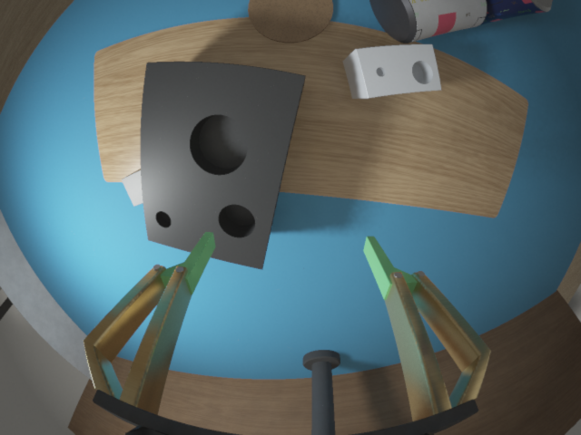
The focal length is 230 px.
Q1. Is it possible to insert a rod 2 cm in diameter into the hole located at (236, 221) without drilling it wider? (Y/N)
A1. Y.

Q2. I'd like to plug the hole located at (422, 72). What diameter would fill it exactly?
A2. ~2 cm.

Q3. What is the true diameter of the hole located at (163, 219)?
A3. ~2 cm.

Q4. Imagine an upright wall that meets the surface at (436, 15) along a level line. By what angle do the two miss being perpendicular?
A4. ~36 degrees.

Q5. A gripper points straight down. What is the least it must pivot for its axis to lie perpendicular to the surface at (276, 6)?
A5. ~0 degrees.

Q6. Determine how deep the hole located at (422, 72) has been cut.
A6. ~2 cm.

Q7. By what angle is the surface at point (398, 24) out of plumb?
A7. ~0 degrees.

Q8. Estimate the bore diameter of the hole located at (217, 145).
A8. ~5 cm.

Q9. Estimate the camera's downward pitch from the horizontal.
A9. ~61 degrees.

